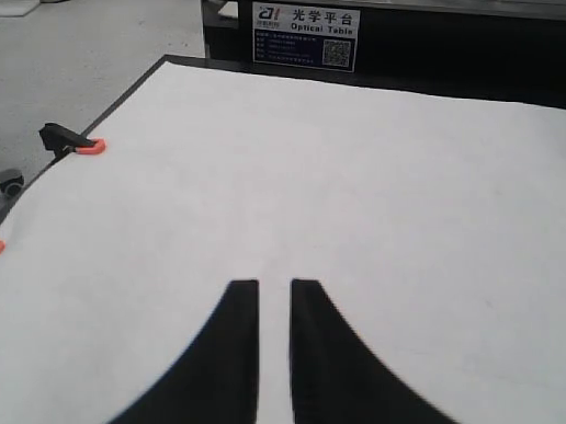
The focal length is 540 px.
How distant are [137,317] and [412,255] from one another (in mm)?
164

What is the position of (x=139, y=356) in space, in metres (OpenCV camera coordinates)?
(-0.072, 0.072, 0.276)

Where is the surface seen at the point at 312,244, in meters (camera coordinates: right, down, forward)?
(0.018, 0.020, 0.340)

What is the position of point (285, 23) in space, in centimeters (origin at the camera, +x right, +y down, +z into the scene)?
(0.3, -21.1, 59.5)

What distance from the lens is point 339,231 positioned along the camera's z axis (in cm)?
35.1

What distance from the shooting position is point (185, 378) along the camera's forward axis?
0.080 meters

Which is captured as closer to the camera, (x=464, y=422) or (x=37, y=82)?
(x=464, y=422)

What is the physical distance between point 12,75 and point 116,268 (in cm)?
180.7

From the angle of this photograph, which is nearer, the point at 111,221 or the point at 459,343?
the point at 459,343

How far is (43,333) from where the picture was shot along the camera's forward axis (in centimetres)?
28.6

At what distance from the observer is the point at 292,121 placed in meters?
0.460

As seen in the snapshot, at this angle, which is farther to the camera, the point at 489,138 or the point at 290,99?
the point at 290,99

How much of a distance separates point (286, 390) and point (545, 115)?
34.5cm

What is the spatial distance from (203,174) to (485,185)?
0.203m

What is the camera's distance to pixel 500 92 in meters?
0.532

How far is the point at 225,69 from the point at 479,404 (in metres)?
0.408

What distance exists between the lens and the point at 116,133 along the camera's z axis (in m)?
0.445

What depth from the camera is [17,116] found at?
1.620 m

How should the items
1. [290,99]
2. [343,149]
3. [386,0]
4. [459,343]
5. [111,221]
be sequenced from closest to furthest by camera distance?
[459,343] → [111,221] → [343,149] → [290,99] → [386,0]

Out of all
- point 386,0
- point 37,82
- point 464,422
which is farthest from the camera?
point 37,82

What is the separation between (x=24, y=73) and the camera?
6.061 feet

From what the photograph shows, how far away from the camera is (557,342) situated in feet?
0.937

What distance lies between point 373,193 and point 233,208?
9.9cm
